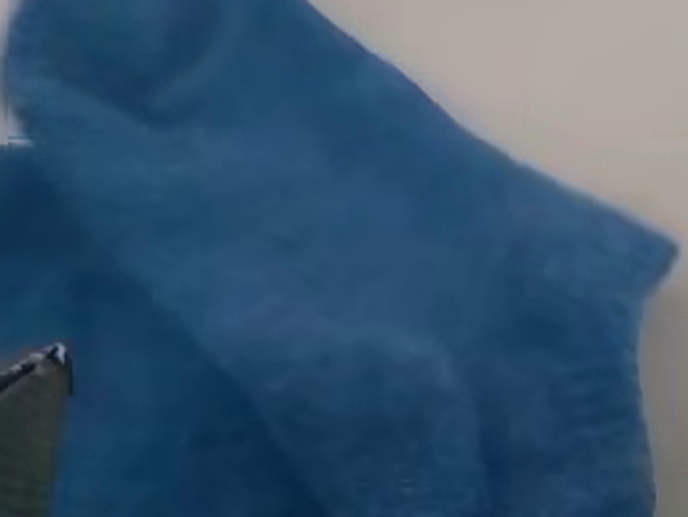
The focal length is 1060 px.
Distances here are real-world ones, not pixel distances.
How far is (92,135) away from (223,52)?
0.039m

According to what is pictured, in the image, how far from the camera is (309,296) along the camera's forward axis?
185 mm

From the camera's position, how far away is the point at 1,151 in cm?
21.5

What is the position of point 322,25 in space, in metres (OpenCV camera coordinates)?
(-0.005, -0.053, 0.242)

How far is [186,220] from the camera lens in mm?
203

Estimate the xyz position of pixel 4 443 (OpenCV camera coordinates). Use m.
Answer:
(-0.028, 0.015, 0.085)

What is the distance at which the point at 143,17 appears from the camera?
0.771 feet

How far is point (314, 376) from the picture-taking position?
0.166m

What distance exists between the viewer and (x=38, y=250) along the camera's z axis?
0.662 feet

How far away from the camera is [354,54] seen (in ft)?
0.774

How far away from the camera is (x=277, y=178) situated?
21.4 centimetres

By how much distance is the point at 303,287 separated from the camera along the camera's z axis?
0.188m

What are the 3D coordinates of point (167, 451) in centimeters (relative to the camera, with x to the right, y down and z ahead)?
(-2.9, 3.1, 17.0)
